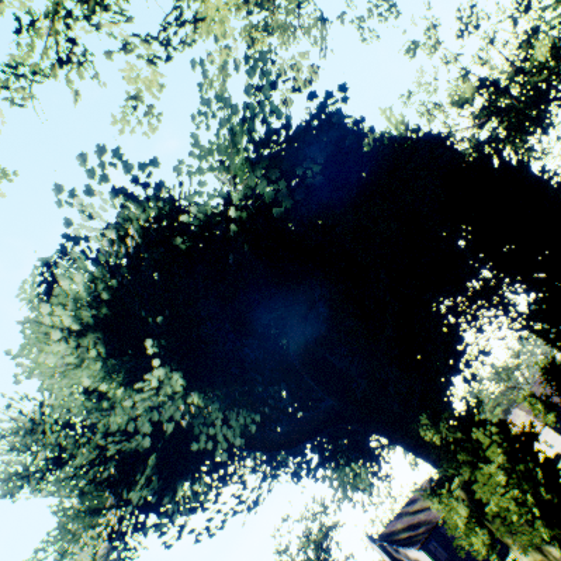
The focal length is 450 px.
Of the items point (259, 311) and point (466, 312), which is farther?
point (466, 312)

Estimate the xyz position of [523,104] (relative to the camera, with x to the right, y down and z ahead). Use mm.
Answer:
(20233, -14657, 35298)

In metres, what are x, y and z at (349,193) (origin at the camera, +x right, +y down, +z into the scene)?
(3.10, -3.93, 19.62)

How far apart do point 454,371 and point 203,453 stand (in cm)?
2135

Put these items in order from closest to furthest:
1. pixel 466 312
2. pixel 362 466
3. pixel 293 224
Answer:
1. pixel 293 224
2. pixel 362 466
3. pixel 466 312

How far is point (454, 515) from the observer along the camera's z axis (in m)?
29.3

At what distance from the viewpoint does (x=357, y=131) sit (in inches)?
705

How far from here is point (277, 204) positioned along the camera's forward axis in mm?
22209

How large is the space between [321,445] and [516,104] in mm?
31468

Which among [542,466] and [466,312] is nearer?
[542,466]

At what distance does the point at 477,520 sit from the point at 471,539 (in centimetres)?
132

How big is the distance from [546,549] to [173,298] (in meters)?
22.0

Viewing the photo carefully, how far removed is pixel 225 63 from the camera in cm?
1713

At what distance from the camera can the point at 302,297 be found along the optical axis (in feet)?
90.8

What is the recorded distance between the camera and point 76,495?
30247mm

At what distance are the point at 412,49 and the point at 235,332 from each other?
25.8m

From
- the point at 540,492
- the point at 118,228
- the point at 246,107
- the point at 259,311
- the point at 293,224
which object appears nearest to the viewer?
the point at 540,492

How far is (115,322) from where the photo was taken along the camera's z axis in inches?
863

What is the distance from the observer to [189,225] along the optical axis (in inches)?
1082

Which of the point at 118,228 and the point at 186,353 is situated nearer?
the point at 186,353

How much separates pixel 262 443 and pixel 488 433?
49.4 ft

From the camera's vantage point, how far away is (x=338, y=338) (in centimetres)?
2281

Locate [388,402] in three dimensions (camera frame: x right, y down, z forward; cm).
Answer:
(712, 785, 2942)
